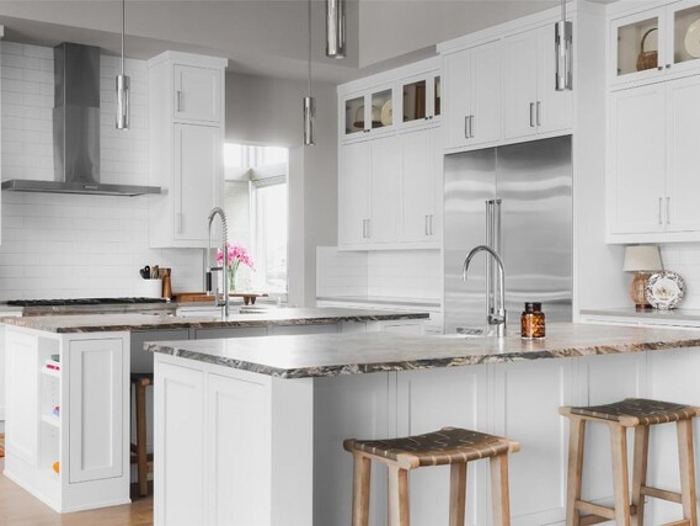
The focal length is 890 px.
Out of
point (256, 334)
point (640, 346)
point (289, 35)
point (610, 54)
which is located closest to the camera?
point (640, 346)

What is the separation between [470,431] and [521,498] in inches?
26.5

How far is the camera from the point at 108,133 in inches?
288

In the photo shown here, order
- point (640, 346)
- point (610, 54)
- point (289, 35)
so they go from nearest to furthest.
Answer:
1. point (640, 346)
2. point (610, 54)
3. point (289, 35)

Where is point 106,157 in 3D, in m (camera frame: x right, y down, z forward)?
(-2.03, -0.88, 7.34)

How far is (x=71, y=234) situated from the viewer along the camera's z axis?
7.21m

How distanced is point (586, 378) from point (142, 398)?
2.27 metres

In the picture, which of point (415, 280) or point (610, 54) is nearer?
point (610, 54)

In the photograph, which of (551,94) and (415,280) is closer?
(551,94)

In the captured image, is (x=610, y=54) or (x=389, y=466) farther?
(x=610, y=54)

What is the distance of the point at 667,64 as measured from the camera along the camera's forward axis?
219 inches

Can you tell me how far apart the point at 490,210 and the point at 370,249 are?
405cm

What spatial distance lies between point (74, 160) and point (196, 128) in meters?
1.03

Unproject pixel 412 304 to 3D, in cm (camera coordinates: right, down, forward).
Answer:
(53, 35, 749)

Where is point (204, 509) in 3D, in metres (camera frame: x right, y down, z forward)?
(-0.52, 0.88, 3.16)

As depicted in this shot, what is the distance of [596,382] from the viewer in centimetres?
385

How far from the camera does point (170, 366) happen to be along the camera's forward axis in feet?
11.0

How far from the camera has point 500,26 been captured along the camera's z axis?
647cm

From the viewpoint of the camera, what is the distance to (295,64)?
7.74 meters

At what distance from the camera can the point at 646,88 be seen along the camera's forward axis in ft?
18.8

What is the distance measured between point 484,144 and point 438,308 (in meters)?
1.41

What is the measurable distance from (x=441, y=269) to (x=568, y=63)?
14.5 ft

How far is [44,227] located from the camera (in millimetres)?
7078
